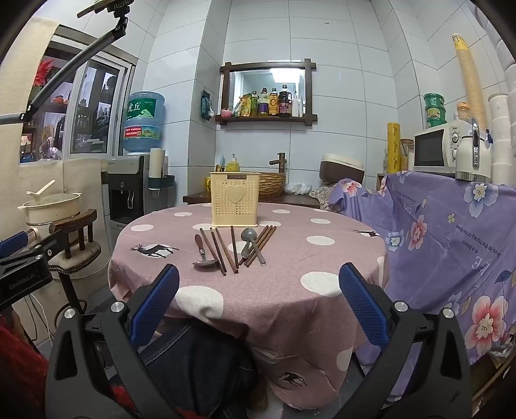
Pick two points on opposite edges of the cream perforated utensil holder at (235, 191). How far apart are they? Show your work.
True size: about 13.0 cm
Edges: (211, 199), (257, 199)
Size in pixels = 257 - 211 = 46 px
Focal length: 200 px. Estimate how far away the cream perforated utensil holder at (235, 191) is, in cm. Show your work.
Distance from the camera = focal length * true size / size in pixels = 200 * 13.0 / 46 = 56.5 cm
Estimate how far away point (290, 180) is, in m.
1.466
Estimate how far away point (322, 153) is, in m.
1.382
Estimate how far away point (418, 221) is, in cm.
67.0
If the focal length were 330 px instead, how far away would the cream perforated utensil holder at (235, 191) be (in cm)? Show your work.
Distance from the camera = focal length * true size / size in pixels = 330 * 13.0 / 46 = 93.3 cm
